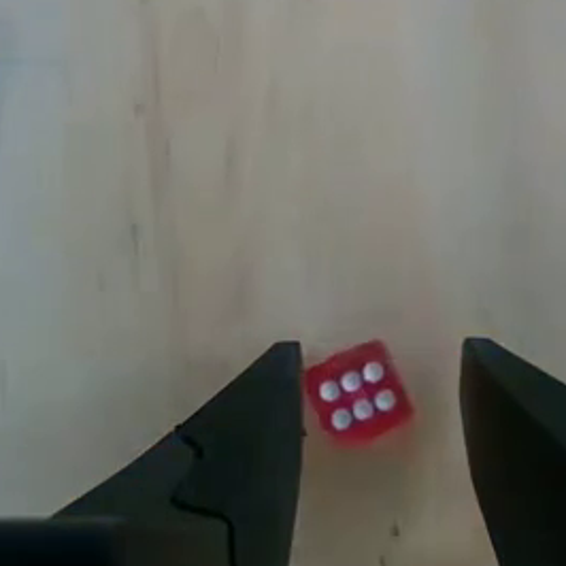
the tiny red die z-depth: 115mm.
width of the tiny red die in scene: 15mm.
